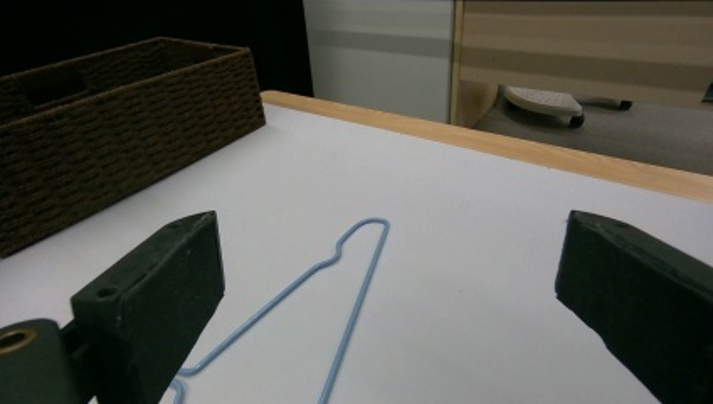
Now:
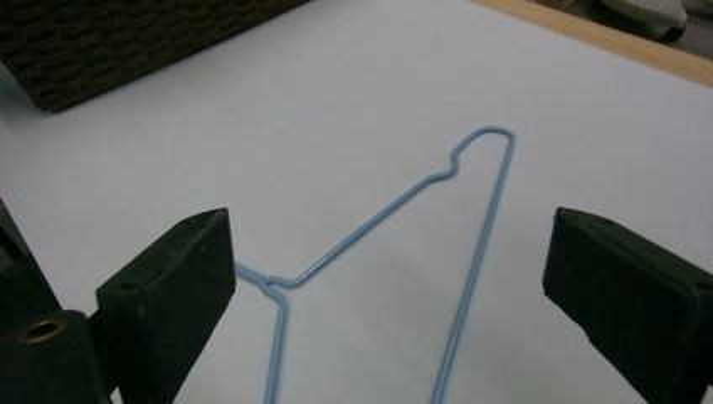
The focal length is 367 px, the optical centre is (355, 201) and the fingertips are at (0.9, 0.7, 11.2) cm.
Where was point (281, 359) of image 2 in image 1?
out of view
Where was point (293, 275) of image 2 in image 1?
[193, 363]
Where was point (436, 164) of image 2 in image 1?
[323, 253]
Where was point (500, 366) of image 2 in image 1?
out of view
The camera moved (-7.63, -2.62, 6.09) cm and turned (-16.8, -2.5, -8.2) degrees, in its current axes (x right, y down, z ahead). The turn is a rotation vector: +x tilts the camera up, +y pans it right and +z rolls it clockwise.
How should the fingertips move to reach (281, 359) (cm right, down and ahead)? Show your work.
Same point in image 1: out of view, so can't triangulate
Depth ≈ 19.8 cm
Right of the camera = (x - centre x) · depth / focal length = (281 - 355) · 19.8 / 367 = -4.0 cm
Down from the camera = (y - centre y) · depth / focal length = (359 - 201) · 19.8 / 367 = 8.5 cm
Offset = (right, down, depth) - fingertips = (-4.0, 8.5, 19.8) - (0.9, 0.7, 11.2) = (-4.9, 7.8, 8.6) cm
Is that point where the fingertips would close? no
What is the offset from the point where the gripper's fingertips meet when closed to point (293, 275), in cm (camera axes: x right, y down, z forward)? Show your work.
Same point in image 1: (193, 363)
Lens distortion: small
Corrected for the turn = (193, 363) rotated by (16.8, 2.5, 8.2) degrees = (210, 224)
Disparity in x = 210 - 293 = -83 px
Pixels from centre = 210 - 355 = -145 px
Depth = (focal length · move right - pixels from centre · move ahead) / disparity = (367 · (-7.63) - (-145) · 6.09) / (-83) = (-2800.21 - (-883.05)) / (-83) = -1917.16 / (-83) = 23.1 cm
Right of the camera = (x - centre x) · depth / focal length = (293 - 355) · 23.1 / 367 = -3.9 cm
Down from the camera = (y - centre y) · depth / focal length = (275 - 201) · 23.1 / 367 = 4.7 cm
Offset = (right, down, depth) - fingertips = (-3.9, 4.7, 23.1) - (0.9, 0.7, 11.2) = (-4.8, 4.0, 11.9) cm
Is that point where the fingertips would close? no
